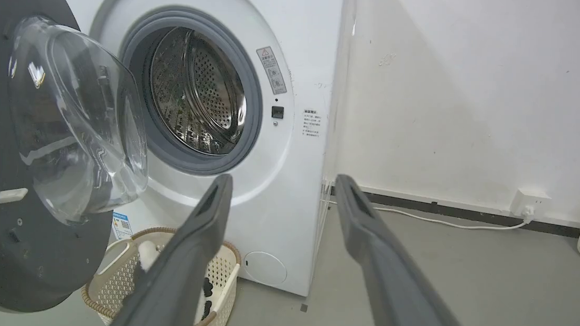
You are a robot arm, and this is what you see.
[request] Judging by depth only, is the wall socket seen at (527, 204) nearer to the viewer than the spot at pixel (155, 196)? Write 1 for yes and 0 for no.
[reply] 0
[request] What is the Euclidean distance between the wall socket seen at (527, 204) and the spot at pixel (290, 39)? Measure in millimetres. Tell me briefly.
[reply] Just about 995 mm.
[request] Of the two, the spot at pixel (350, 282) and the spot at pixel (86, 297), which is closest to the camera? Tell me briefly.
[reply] The spot at pixel (86, 297), it seems.
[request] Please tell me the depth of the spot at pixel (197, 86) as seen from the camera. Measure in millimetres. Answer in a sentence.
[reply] I'd say 813 mm.
